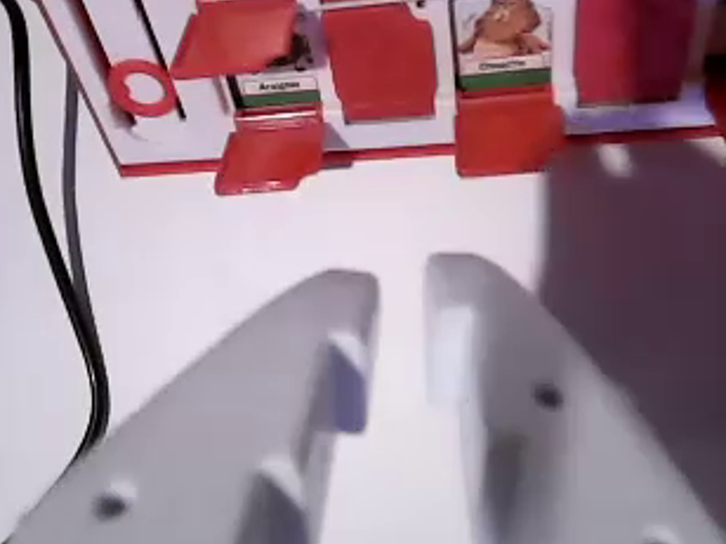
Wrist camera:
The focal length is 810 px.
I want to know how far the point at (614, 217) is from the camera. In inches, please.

9.2

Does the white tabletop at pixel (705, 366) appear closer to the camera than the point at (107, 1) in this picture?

nope

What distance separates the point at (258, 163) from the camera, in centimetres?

21.5

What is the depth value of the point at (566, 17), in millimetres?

199

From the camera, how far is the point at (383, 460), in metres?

0.250

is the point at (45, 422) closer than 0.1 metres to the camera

nope

